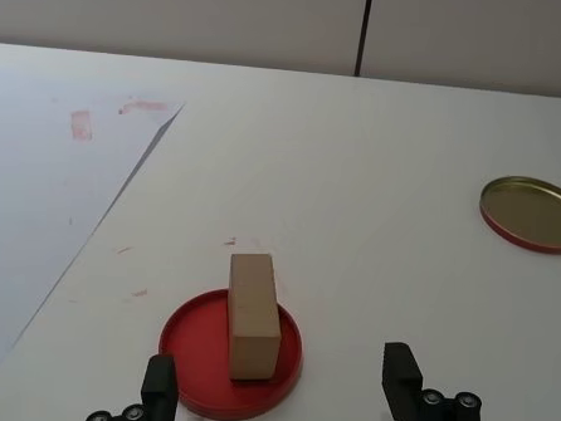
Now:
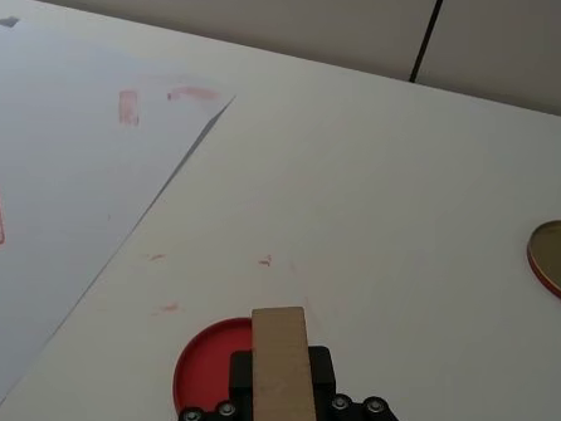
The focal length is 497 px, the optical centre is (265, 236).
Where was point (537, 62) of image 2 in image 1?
[464, 42]
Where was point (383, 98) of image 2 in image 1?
[327, 92]
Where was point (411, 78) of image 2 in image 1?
[356, 73]
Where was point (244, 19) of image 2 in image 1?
[187, 36]
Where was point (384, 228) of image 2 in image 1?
[341, 202]
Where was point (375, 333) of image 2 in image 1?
[344, 295]
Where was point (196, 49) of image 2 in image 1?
[144, 68]
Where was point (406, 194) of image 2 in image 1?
[359, 171]
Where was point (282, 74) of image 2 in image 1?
[229, 82]
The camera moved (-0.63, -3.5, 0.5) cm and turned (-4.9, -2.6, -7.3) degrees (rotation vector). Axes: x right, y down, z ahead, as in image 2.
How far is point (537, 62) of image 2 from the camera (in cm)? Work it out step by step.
Same point in image 1: (464, 42)
Lens distortion: small
Without the rotation = (464, 42) rotated by (4.9, 2.6, 7.3) degrees = (526, 17)
Parallax in y = 17 − 62 = -45 px
Pixels from centre = 17 − 236 = -219 px
Depth = (focal length × move down − pixels from centre × move ahead) ÷ parallax = (497 × (-3.5) − (-219) × 0.5) ÷ (-45) = (-1739.5 − (-109.5)) ÷ (-45) = -1630 ÷ (-45) = 36.2 cm
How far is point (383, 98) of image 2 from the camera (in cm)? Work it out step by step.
Same point in image 1: (327, 92)
Lens distortion: small
Without the rotation = (327, 92) rotated by (4.9, 2.6, 7.3) degrees = (373, 54)
Parallax in y = 54 − 98 = -44 px
Pixels from centre = 54 − 236 = -182 px
Depth = (focal length × move down − pixels from centre × move ahead) ÷ parallax = (497 × (-3.5) − (-182) × 0.5) ÷ (-44) = (-1739.5 − (-91)) ÷ (-44) = -1648.5 ÷ (-44) = 37.5 cm
